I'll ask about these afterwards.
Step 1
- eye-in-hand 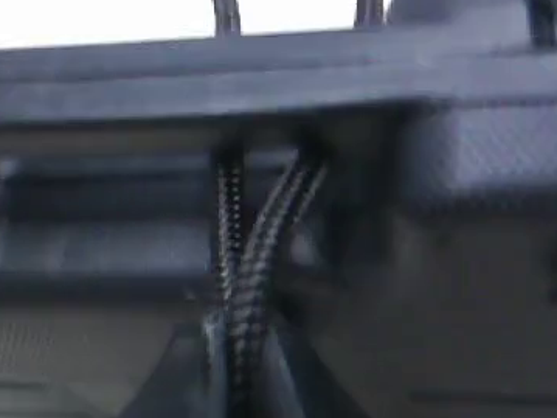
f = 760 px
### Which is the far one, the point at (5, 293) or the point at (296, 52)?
The point at (5, 293)

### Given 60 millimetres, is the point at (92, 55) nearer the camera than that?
Nope

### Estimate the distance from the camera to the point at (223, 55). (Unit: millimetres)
Approx. 123 millimetres

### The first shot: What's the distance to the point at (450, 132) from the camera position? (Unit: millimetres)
Approx. 116 millimetres

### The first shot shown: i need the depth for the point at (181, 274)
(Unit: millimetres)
Approx. 149 millimetres

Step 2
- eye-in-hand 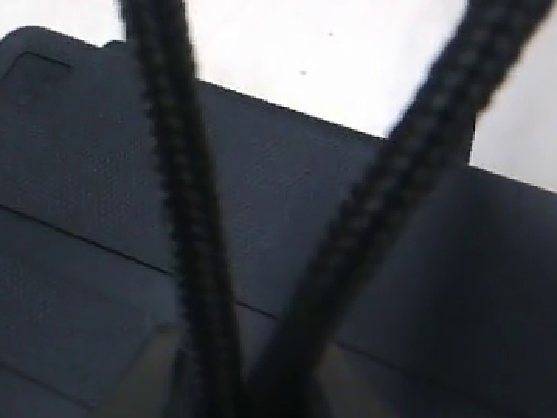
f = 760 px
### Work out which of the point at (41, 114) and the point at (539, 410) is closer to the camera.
The point at (539, 410)

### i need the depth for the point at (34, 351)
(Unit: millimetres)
Approx. 196 millimetres

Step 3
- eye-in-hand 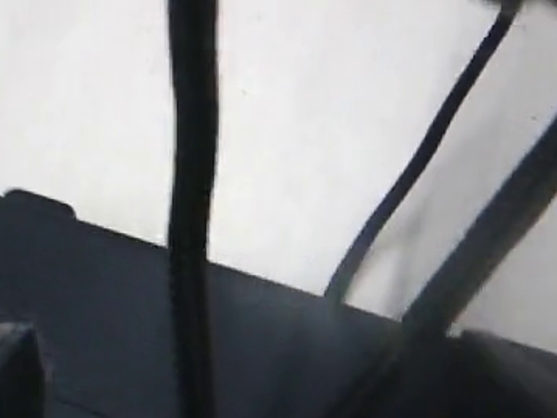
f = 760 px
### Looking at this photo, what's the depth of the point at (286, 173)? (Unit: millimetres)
Approx. 345 millimetres

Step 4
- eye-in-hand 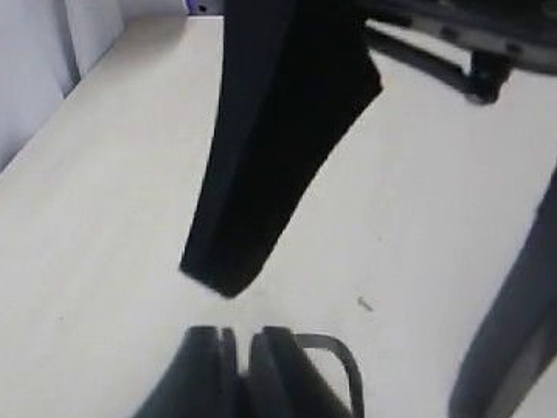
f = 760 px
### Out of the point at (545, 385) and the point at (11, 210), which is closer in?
The point at (545, 385)

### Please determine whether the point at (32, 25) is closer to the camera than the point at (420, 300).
Nope

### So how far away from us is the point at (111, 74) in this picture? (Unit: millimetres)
Approx. 955 millimetres

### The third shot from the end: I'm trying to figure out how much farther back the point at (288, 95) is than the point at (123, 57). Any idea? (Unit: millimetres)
Approx. 54 millimetres

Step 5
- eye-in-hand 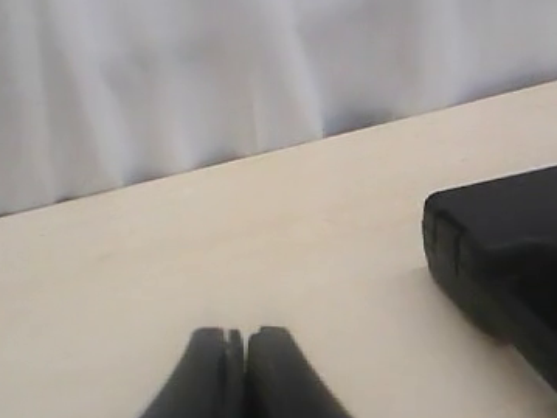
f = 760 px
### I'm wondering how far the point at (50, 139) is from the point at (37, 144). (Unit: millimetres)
Approx. 11 millimetres

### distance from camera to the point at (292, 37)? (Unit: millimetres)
Approx. 676 millimetres

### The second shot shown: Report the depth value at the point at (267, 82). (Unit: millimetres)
Approx. 294 millimetres

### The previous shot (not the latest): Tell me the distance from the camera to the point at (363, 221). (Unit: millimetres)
Approx. 663 millimetres

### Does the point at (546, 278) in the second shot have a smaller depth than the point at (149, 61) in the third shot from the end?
Yep

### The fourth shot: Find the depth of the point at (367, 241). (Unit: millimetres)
Approx. 640 millimetres

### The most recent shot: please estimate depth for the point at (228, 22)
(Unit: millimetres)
Approx. 650 millimetres

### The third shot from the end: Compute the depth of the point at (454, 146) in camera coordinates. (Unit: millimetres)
Approx. 351 millimetres

